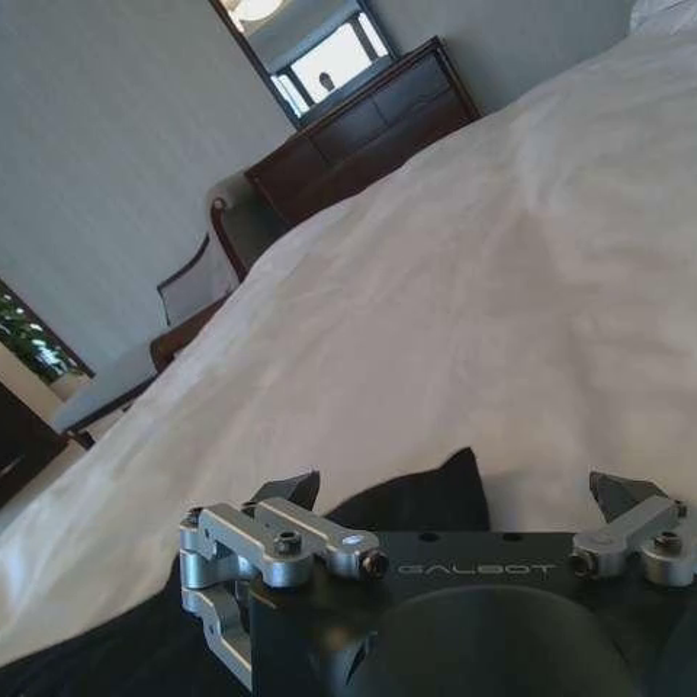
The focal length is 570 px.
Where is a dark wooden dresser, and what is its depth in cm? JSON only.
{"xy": [417, 100], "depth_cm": 268.4}
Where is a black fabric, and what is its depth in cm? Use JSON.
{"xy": [150, 652], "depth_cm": 25.6}
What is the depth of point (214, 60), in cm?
308.6
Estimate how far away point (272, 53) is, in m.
3.033
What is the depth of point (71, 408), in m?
3.415
